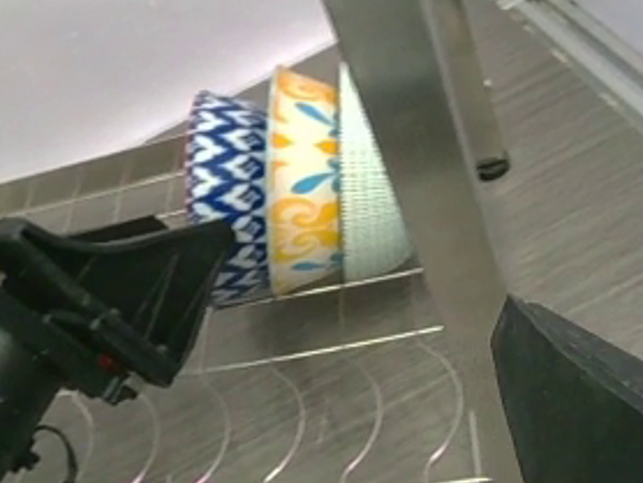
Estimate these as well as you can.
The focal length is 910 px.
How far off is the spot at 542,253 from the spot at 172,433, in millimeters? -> 227 millimeters
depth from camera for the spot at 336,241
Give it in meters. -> 0.437 meters
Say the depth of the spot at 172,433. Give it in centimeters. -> 50.7 centimeters
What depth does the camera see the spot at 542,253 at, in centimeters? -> 50.7 centimeters
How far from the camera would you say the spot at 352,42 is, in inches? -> 7.3 inches
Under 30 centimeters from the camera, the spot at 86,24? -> nope
